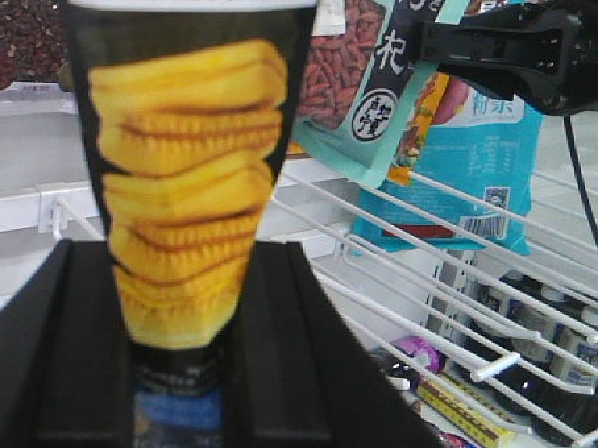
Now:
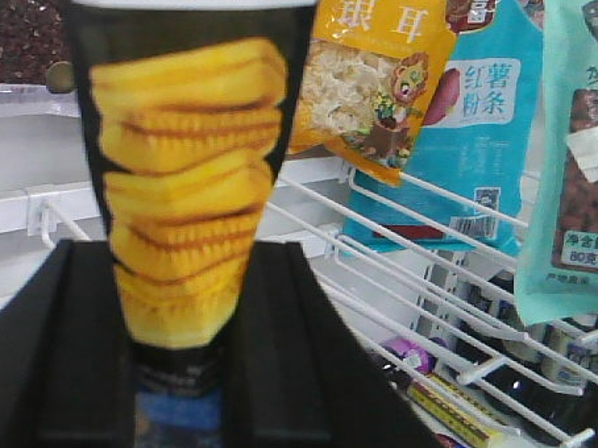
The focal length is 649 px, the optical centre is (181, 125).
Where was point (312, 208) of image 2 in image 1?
[322, 207]
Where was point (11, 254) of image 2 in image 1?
[21, 252]
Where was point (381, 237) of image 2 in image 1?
[391, 236]
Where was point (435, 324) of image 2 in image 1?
[444, 323]
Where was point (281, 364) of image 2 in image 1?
on the gripper
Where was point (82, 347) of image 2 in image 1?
on the gripper
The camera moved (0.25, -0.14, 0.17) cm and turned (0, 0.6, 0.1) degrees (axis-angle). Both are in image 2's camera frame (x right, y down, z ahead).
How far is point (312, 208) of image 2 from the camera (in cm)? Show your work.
Same point in image 1: (322, 207)
Lens distortion: small
Without the rotation = (322, 207) rotated by (0, -0.6, -0.1) degrees = (315, 207)
Shift in x = 315 - 312 = 3 px, too small to triangulate
Estimated depth ≈ 76.7 cm
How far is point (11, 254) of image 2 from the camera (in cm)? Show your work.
Same point in image 1: (21, 252)
Lens distortion: small
Without the rotation = (21, 252) rotated by (0, -0.6, -0.1) degrees = (14, 253)
Shift in x = 14 - 11 = 3 px, too small to triangulate
Estimated depth ≈ 55.6 cm
